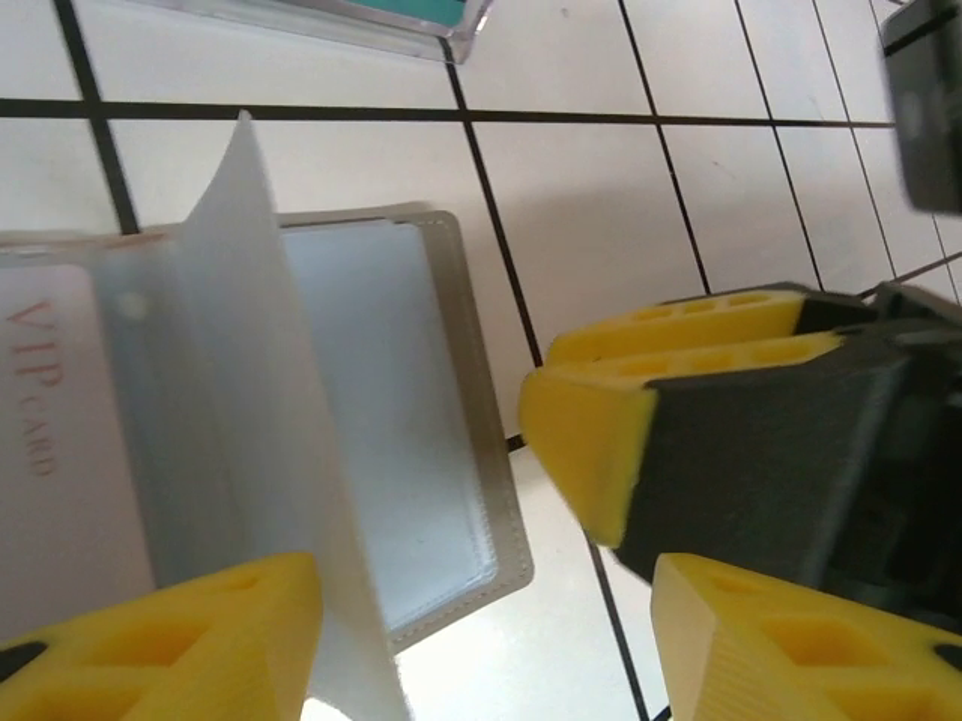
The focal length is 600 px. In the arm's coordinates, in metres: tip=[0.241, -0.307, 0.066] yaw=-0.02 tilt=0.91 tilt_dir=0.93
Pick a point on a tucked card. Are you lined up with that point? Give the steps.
Tucked card: pixel (60, 452)
Spot straight below the gripper: (357, 559)
Gap right in the image ≈ -0.057 m
Gap up in the image ≈ 0.021 m
Image right, in the arm's axes = (cos(yaw), sin(yaw)) = (cos(-0.02), sin(-0.02)) = (1.000, -0.020)
Image up, in the arm's axes = (-sin(yaw), cos(yaw)) = (0.020, 1.000)
Move = gap right × image right + gap up × image up = -0.057 × (1.000, -0.020) + 0.021 × (0.020, 1.000) = (-0.057, 0.022) m
Goal = tip + move = (0.241, -0.307) + (-0.057, 0.022) = (0.184, -0.285) m
Length of the move = √((-0.057)² + 0.022²) = 0.061 m
Lined up (within 0.02 m)? 0.061 ≥ 0.02, so no
